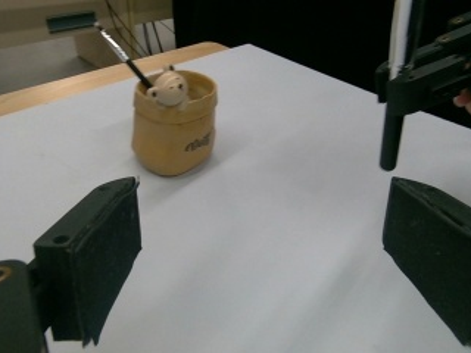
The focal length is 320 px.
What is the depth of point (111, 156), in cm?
33.1
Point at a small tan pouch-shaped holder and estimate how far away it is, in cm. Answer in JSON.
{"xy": [172, 128], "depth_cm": 28.0}
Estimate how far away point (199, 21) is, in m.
1.402
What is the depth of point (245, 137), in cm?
38.1
